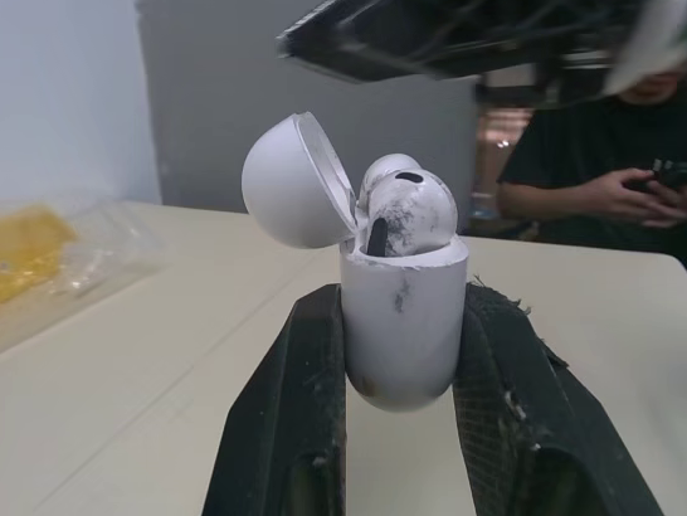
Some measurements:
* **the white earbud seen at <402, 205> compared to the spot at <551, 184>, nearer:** white earbud seen at <402, 205>
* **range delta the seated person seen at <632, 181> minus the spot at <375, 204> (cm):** 75
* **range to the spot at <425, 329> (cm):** 7
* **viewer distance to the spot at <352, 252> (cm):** 8
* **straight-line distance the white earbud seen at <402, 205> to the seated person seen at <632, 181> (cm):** 90
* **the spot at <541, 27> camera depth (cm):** 13
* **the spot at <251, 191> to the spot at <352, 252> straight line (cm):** 2
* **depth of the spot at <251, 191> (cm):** 8
